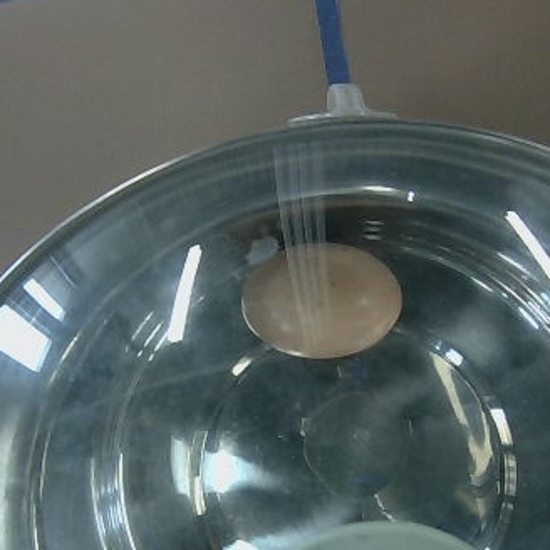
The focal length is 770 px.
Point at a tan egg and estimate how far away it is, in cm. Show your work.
Position in the image: (321, 300)
Endpoints: (242, 300), (401, 300)
Apparent span = 401 - 242 = 159 px
Actual span ~ 5.7 cm
Distance from the camera = focal length * actual span / apparent span = 770 * 5.7 / 159 = 27.6 cm
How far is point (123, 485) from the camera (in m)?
0.286
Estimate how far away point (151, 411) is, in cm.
28.5
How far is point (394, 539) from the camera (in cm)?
16.3
